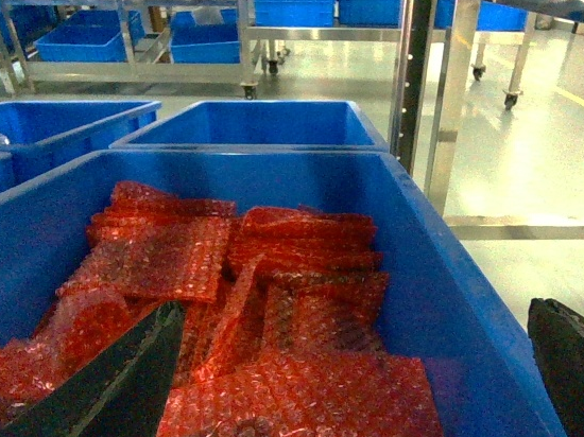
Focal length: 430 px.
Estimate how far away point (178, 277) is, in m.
0.366
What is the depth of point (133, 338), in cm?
8.2
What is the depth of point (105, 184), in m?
0.486
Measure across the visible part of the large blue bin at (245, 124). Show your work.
True size ≈ 34.7 cm
Edge pixels: (151, 124), (373, 126)
Size in pixels = √((373 - 151)² + (126 - 124)²) = 222 px
